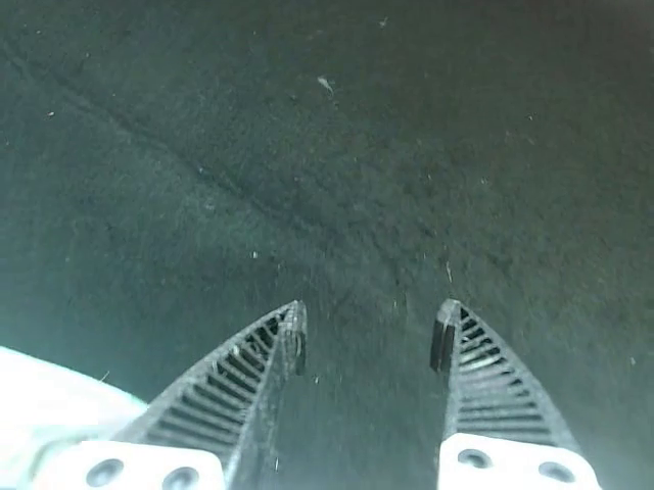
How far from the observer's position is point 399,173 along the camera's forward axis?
261 millimetres

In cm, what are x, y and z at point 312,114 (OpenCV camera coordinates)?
(-0.5, -7.1, 26.9)

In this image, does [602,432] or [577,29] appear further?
[577,29]

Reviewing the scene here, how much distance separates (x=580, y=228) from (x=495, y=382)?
7.92 inches

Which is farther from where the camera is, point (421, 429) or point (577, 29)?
point (577, 29)

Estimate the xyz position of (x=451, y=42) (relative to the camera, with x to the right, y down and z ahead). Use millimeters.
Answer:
(82, -124, 294)

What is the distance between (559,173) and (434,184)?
0.251 ft

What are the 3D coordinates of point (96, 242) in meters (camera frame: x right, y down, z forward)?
(-0.114, 0.002, 0.237)

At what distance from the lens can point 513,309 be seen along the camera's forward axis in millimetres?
243

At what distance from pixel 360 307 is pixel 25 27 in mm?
262

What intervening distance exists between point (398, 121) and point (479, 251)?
8.8 cm

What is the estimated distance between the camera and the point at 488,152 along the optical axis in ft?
0.893

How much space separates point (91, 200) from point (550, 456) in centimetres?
23.8

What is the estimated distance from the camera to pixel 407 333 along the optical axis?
0.234 metres

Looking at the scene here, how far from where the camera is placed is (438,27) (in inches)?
11.73

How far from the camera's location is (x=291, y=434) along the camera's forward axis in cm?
21.8

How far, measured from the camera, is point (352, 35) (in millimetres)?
290

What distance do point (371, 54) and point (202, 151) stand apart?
12.0cm

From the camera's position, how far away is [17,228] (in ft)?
0.779

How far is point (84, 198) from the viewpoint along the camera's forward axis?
24.4cm
